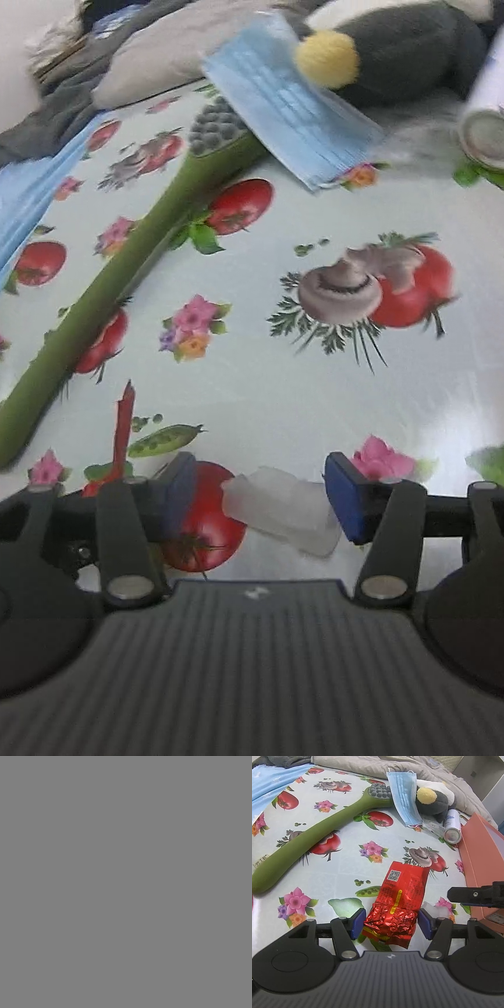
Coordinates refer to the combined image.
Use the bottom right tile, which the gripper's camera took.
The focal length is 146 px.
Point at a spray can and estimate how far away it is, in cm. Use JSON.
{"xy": [452, 828], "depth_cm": 38.5}
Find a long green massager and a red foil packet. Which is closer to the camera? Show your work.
Long green massager: at (315, 841), depth ≈ 22.0 cm
Red foil packet: at (402, 895), depth ≈ 15.4 cm
Compare the depths: 15.4 < 22.0
Answer: red foil packet
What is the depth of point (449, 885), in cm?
30.8
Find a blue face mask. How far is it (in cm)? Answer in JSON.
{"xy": [404, 808], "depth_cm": 38.8}
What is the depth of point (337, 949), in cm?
6.2
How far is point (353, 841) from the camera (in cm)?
27.1
